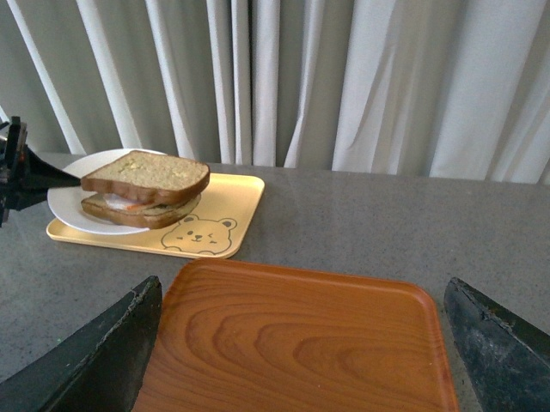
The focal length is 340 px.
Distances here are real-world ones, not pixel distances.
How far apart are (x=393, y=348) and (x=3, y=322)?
1.434 ft

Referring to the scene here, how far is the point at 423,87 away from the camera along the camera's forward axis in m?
0.57

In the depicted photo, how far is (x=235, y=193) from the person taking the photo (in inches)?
24.21

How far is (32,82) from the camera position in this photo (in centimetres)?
71.9

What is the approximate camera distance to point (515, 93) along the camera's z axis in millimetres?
527

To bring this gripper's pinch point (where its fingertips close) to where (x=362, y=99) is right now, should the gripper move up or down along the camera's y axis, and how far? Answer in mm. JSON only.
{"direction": "up", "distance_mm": 205}

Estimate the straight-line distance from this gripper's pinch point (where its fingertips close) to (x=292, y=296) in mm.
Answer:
320

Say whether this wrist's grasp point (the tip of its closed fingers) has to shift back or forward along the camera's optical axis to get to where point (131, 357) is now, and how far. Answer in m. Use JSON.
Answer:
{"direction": "back", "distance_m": 0.019}

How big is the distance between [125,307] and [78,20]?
0.74m

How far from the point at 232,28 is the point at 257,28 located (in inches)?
1.81

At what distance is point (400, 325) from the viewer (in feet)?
1.22

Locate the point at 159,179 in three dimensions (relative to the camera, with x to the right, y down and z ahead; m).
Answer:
(-0.160, -0.042, 0.471)

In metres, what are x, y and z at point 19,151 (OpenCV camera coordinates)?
(-0.267, -0.061, 0.353)

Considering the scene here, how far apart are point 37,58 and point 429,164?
2.546 ft

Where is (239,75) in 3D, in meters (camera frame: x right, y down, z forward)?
(-0.063, -0.235, 0.597)

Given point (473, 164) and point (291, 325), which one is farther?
point (473, 164)

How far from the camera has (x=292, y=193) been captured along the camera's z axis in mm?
615

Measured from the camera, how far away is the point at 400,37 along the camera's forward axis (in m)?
0.51

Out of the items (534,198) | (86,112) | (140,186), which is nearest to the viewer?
(140,186)

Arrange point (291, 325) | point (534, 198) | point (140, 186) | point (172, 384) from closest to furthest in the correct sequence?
point (172, 384) < point (291, 325) < point (140, 186) < point (534, 198)

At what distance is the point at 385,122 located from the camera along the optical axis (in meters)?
0.59

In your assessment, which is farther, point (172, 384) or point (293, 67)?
point (293, 67)

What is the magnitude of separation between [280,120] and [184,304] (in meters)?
0.39

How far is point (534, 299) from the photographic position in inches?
15.85

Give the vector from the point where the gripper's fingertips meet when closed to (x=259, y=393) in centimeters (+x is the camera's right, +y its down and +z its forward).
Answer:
(-2.3, 14.7, 21.3)

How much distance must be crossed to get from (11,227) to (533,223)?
82.8cm

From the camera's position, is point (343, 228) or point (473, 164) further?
point (473, 164)
